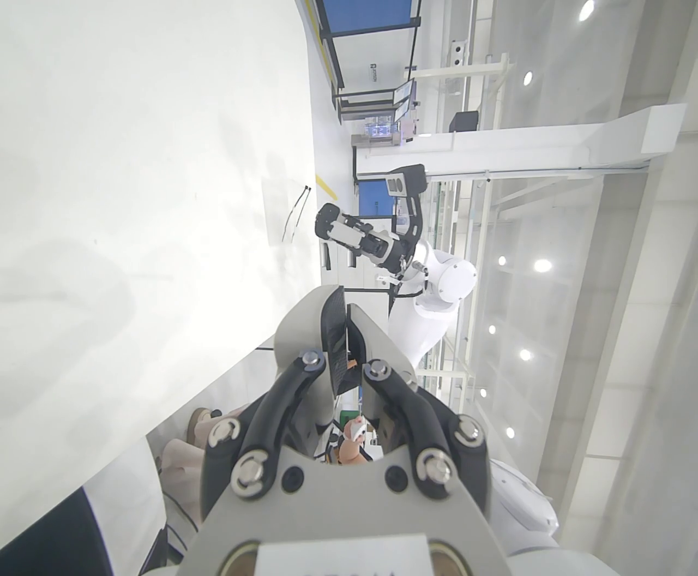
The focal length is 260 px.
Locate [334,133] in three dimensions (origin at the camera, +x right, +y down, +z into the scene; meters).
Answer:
(-0.122, -2.077, 3.001)

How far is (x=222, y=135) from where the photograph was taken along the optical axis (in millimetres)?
261

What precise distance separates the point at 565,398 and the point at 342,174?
4236mm

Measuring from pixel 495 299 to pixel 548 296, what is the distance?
94.5cm

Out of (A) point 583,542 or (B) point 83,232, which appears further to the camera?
(A) point 583,542

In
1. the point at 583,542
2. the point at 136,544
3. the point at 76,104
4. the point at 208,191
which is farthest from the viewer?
the point at 583,542

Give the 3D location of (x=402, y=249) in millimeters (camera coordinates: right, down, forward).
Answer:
(90, -83, 379)

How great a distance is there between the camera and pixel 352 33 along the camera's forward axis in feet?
7.041

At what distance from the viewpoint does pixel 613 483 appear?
2.641 metres

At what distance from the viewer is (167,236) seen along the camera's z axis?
7.79 inches

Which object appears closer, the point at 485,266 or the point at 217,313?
the point at 217,313

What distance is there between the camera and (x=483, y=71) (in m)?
3.507

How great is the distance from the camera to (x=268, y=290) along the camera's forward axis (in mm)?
372

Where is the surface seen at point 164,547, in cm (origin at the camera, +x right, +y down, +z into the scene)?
(-49.5, 66.9, 65.0)

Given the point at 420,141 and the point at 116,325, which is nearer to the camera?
the point at 116,325

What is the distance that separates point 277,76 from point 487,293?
187.59 inches

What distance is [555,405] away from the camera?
3.212m

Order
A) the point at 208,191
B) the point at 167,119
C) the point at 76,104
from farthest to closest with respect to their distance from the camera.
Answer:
1. the point at 208,191
2. the point at 167,119
3. the point at 76,104

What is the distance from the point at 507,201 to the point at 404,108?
216.6 cm

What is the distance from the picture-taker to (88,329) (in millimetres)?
144

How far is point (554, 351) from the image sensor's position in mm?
3187

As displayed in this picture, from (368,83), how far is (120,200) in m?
3.890

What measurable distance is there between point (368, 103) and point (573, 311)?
369.6 centimetres
